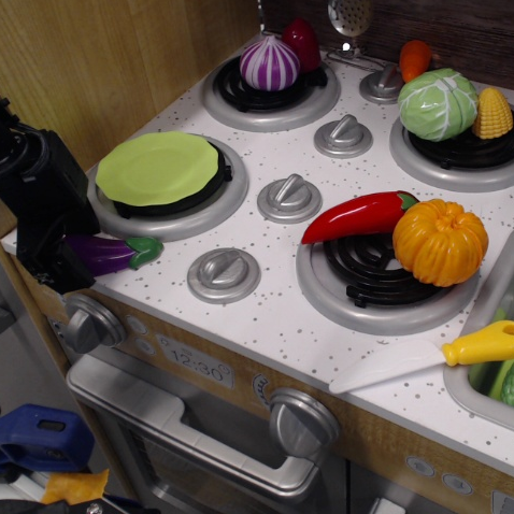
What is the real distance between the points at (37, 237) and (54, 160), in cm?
5.2
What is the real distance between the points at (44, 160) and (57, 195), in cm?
2.9
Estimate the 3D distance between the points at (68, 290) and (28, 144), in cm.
11.3
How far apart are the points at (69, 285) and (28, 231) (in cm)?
5.6
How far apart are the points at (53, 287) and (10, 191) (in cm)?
7.6
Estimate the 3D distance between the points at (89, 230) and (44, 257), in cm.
8.1
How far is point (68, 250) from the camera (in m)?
0.443
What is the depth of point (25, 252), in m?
0.415
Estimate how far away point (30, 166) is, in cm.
40.6
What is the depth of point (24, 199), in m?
0.425
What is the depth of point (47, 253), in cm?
43.1
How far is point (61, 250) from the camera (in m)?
0.434
